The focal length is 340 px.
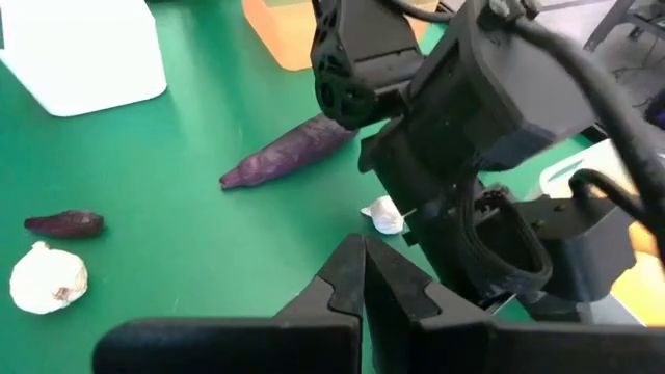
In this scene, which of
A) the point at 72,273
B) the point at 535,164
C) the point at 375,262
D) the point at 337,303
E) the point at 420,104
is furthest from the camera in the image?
the point at 535,164

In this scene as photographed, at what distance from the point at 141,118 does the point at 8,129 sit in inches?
4.96

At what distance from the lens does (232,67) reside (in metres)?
0.447

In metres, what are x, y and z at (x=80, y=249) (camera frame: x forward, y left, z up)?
(0.277, 0.212, -0.051)

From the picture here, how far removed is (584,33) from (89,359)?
3081mm

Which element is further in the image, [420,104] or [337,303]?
[420,104]

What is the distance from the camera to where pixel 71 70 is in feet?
1.079

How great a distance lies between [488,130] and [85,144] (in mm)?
381

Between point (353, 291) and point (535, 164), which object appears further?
point (535, 164)

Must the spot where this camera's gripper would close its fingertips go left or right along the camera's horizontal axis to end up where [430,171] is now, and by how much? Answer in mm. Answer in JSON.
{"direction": "right", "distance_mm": 43}

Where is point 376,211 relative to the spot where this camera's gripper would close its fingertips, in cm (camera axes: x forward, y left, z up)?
(19.8, -2.7, -0.3)

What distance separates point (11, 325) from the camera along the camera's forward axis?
0.239m

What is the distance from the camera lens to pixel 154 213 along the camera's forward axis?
305 millimetres

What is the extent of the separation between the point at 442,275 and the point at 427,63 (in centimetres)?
12.4

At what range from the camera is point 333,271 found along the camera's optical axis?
0.252 ft

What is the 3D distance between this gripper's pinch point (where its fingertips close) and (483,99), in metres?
0.080

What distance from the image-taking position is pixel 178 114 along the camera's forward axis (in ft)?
1.259

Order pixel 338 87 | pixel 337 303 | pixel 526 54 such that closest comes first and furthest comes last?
1. pixel 337 303
2. pixel 526 54
3. pixel 338 87

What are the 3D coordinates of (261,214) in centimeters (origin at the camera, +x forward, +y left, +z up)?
(31.6, 6.9, -2.5)

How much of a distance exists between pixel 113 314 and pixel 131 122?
21.4 centimetres

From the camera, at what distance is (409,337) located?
0.061 m

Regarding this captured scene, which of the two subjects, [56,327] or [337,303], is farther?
[56,327]

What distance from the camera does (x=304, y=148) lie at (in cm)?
33.2

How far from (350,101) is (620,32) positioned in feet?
10.553

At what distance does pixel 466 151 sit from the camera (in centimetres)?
16.1

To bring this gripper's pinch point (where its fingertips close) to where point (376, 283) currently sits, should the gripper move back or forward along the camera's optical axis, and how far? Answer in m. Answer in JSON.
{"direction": "back", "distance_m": 0.026}

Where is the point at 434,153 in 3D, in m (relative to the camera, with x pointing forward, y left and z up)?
(0.177, -0.053, 0.018)
